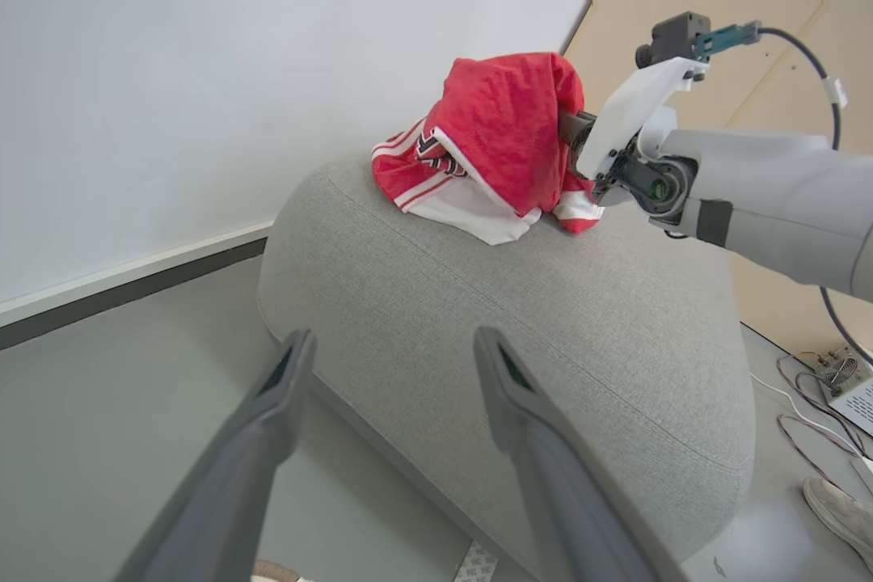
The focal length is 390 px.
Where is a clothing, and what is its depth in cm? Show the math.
Pixel: (506, 122)
Opposite edges: (468, 58), (495, 245)
Apparent size = sqrt((495 - 468)^2 + (245 - 58)^2) = 189 px
Actual size ≈ 17.8 cm
Distance from the camera = focal length * actual size / apparent size = 390 * 17.8 / 189 = 36.7 cm
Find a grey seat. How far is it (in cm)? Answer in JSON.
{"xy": [513, 267], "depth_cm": 38.3}
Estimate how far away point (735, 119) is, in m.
1.198
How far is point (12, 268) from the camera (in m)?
0.444
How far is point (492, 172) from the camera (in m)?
0.354
